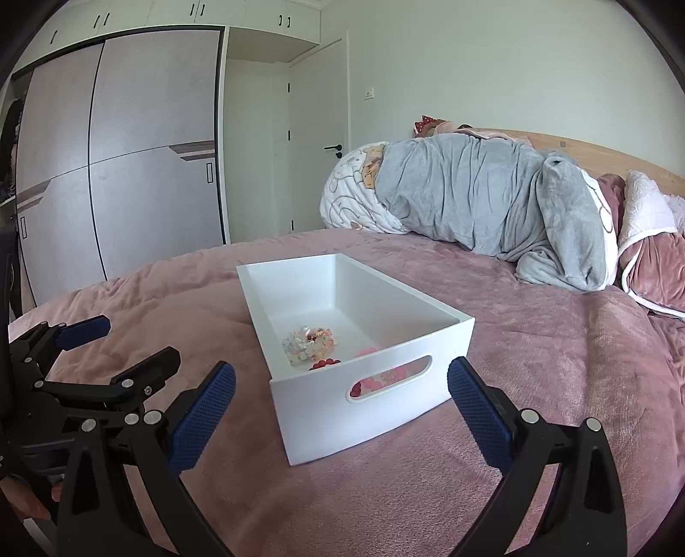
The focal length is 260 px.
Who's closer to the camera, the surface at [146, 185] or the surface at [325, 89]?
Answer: surface at [146, 185]
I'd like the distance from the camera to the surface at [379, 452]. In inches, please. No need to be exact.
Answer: 8
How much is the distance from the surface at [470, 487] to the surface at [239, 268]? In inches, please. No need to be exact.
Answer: 15
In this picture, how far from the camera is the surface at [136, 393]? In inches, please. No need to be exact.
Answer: 4
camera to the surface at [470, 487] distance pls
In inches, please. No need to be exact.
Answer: 5
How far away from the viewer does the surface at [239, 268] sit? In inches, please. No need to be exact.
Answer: 15
